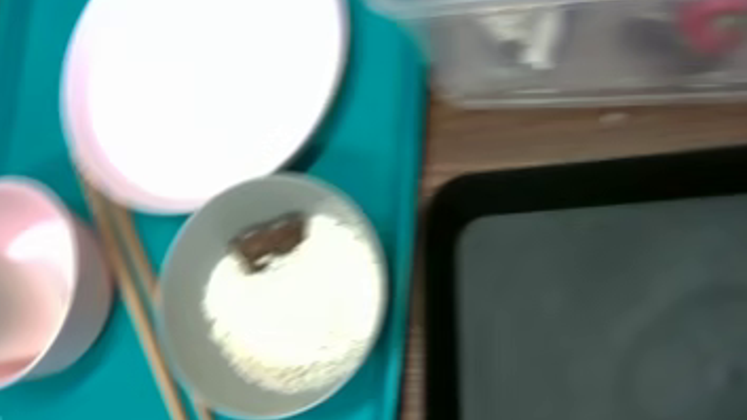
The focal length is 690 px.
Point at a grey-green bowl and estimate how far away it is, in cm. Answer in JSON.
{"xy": [254, 201], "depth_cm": 35.5}
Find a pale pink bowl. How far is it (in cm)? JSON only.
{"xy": [9, 214], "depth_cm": 40.8}
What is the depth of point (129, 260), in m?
0.410
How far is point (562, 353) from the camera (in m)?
0.328
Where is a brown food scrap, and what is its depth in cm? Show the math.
Location: (266, 241)
Endpoints: (240, 257), (303, 219)
Span in pixels = √((303 - 240)² + (257 - 219)²) = 74 px
True span ≈ 3.9 cm
Distance = focal length × true span / span in pixels = 690 × 3.9 / 74 = 36.4 cm
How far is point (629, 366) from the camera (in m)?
0.319
